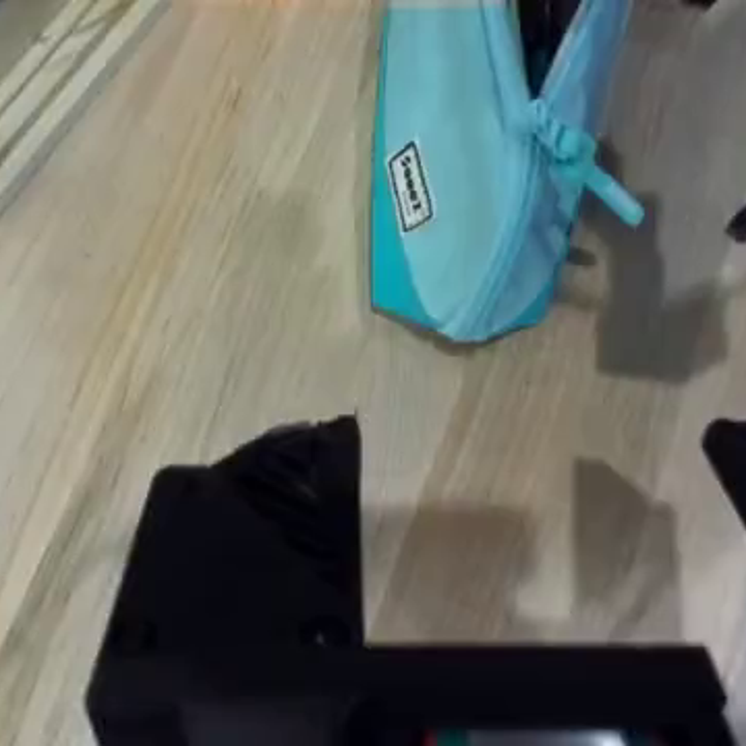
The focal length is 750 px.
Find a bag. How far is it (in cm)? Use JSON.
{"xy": [483, 168], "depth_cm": 26.2}
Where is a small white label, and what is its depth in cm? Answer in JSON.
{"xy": [409, 187], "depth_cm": 29.9}
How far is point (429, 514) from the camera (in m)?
0.315
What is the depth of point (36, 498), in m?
0.316
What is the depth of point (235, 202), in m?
0.345
